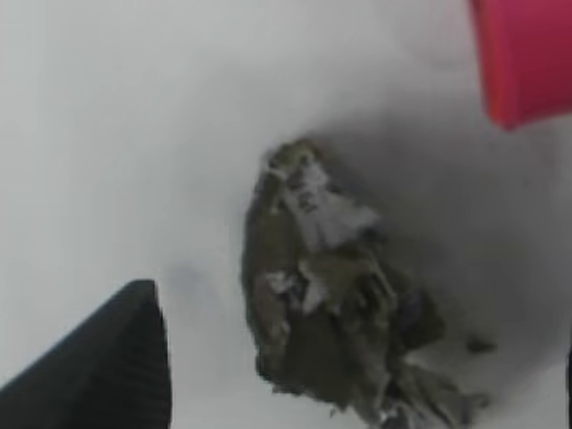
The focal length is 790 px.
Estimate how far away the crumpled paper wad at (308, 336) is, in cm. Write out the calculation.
Physical span ≈ 2.6 cm
Endpoints: (258, 371), (403, 273)
Apparent span = √((403 − 258)² + (371 − 273)²) = 175 px
Depth = focal length × physical span ÷ apparent span = 790 × 2.6 ÷ 175 = 11.7 cm
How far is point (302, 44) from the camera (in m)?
0.117
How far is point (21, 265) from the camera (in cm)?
13.6
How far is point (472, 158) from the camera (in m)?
0.120
